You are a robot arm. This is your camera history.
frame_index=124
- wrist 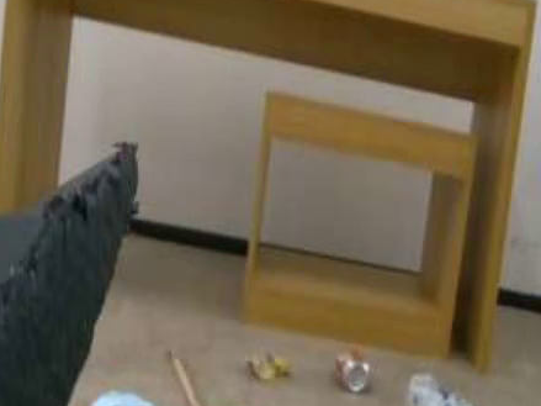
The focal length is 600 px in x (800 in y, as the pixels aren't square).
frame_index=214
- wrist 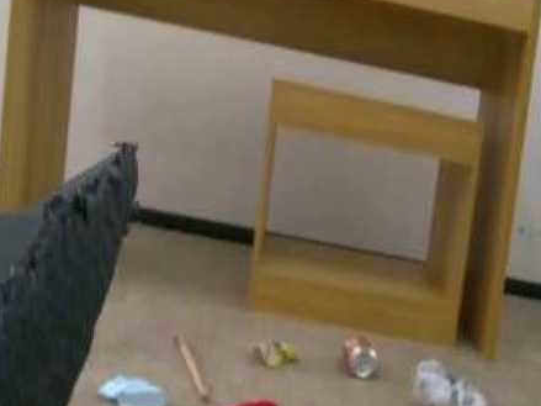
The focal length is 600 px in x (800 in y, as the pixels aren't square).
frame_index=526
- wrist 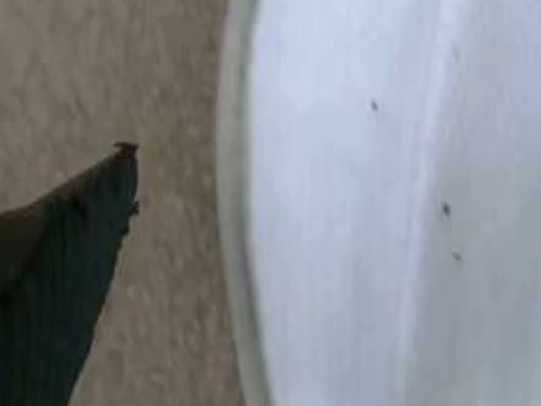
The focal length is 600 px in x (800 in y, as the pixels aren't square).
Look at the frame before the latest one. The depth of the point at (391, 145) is 1.54m.
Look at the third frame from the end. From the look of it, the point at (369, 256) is 2.15m from the camera.
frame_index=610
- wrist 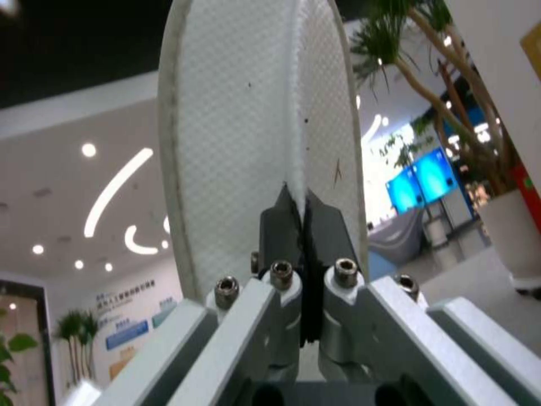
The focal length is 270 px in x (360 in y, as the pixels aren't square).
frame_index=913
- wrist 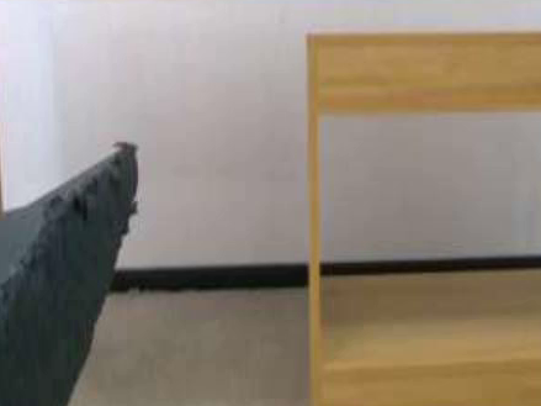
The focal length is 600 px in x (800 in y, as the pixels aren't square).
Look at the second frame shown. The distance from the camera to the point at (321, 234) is 2.15m.
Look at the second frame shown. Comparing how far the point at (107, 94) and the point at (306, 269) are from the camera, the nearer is the point at (306, 269).
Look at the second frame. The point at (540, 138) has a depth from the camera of 2.09m.
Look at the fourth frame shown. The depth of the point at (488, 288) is 1.85m.
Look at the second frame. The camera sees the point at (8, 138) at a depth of 1.55m.
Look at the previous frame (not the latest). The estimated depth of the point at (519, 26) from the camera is 1.15m.
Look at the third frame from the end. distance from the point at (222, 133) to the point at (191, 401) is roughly 0.05m
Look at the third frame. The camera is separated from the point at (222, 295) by 0.16m.
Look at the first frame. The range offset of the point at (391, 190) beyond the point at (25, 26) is 0.56m.
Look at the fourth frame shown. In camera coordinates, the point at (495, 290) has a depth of 1.78m.
